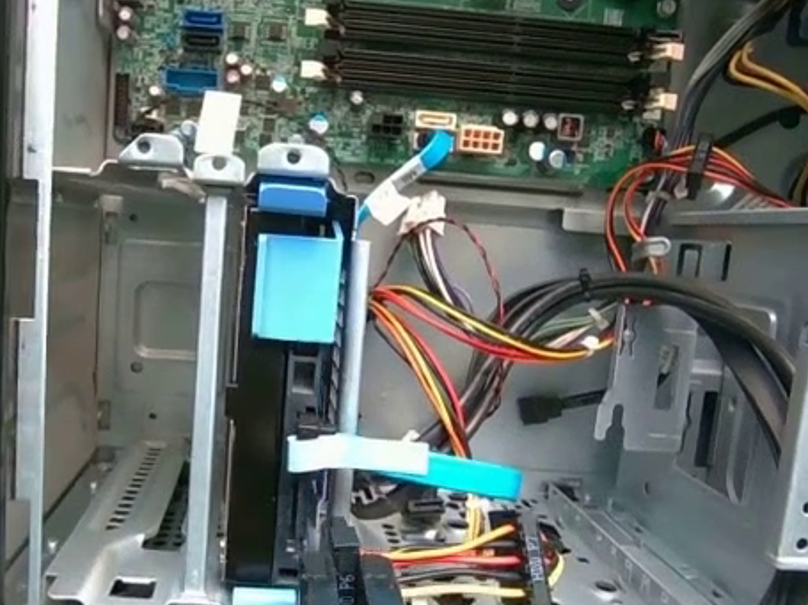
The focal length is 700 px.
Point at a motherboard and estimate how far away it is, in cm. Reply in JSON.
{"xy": [375, 15], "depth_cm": 29.7}
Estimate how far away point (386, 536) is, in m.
0.286
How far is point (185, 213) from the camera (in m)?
0.325
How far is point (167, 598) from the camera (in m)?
0.191
